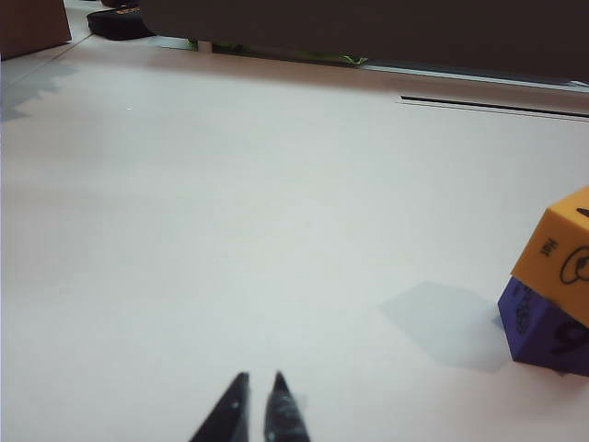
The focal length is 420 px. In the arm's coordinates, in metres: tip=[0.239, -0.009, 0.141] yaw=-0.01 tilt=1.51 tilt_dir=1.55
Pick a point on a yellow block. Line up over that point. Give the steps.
Yellow block: at (553, 264)
Where the gripper would land: below the picture
Error right in the picture: about 0.152 m
Error up in the picture: about 0.126 m
Picture right, in the arm's axes = (cos(yaw), sin(yaw)) = (cos(-0.01), sin(-0.01)) = (1.000, -0.010)
Picture up, in the arm's axes = (-sin(yaw), cos(yaw)) = (0.010, 1.000)
Move = error right * picture right + error up * picture up = 0.152 * (1.000, -0.010) + 0.126 * (0.010, 1.000) = (0.153, 0.124) m
New position = tip + move = (0.239, -0.009) + (0.153, 0.124) = (0.392, 0.115) m
Distance to move = sqrt(0.153^2 + 0.124^2) = 0.197 m
Lined up already (within 0.02 m)? 0.197 >= 0.02, so no
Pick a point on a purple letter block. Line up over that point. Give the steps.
Purple letter block: at (545, 338)
Where the gripper would land: below the picture
Error right in the picture: about 0.162 m
Error up in the picture: about 0.116 m
Picture right, in the arm's axes = (cos(yaw), sin(yaw)) = (cos(-0.01), sin(-0.01)) = (1.000, -0.010)
Picture up, in the arm's axes = (-sin(yaw), cos(yaw)) = (0.010, 1.000)
Move = error right * picture right + error up * picture up = 0.162 * (1.000, -0.010) + 0.116 * (0.010, 1.000) = (0.163, 0.114) m
New position = tip + move = (0.239, -0.009) + (0.163, 0.114) = (0.402, 0.105) m
Distance to move = sqrt(0.163^2 + 0.114^2) = 0.199 m
Lined up already (within 0.02 m)? 0.199 >= 0.02, so no
